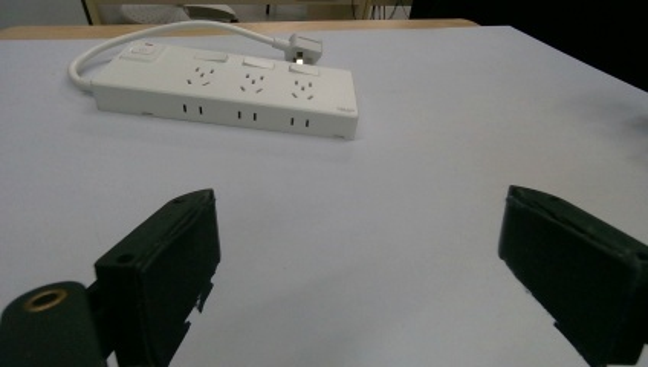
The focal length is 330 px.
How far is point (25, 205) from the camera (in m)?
0.196
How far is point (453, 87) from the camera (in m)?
0.408
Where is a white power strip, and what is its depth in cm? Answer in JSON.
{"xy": [165, 80], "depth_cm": 27.3}
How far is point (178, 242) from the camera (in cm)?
7.0
